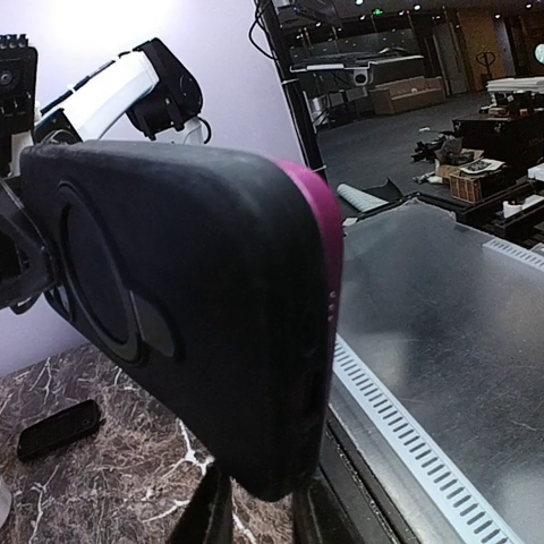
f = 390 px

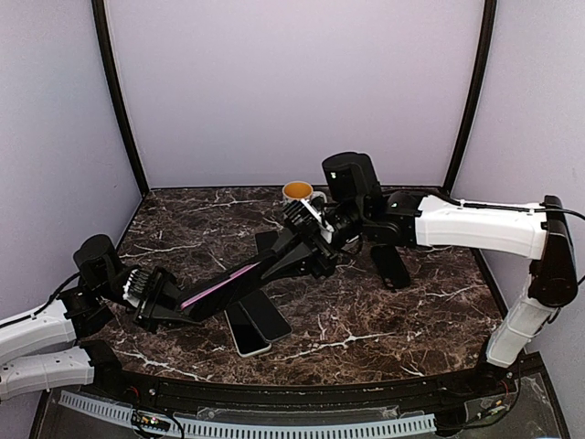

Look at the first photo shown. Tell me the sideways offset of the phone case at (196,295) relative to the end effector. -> About 0.5 inches left, I think.
